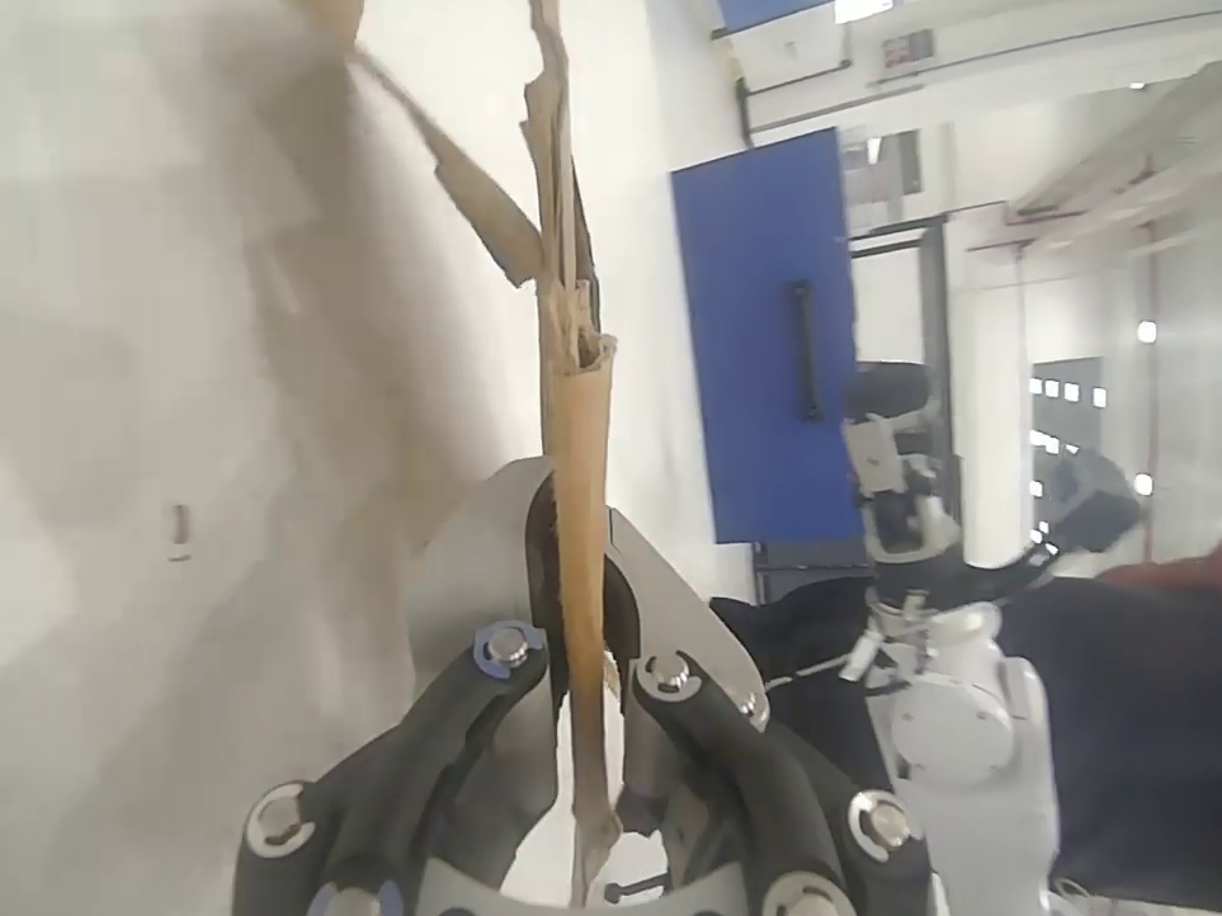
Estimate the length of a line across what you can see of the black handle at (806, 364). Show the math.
Actual span ≈ 13.6 cm
Edges: (799, 280), (811, 421)
Apparent span = √((811 − 799)² + (421 − 280)²) = 142 px
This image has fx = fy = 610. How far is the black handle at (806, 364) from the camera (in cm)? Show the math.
Depth = focal length × actual span / apparent span = 610 × 13.6 / 142 = 58.4 cm
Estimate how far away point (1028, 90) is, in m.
4.464
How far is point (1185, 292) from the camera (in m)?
5.319
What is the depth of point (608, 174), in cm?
39.0
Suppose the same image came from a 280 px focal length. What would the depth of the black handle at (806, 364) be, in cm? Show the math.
Depth = focal length × actual span / apparent span = 280 × 13.6 / 142 = 26.8 cm
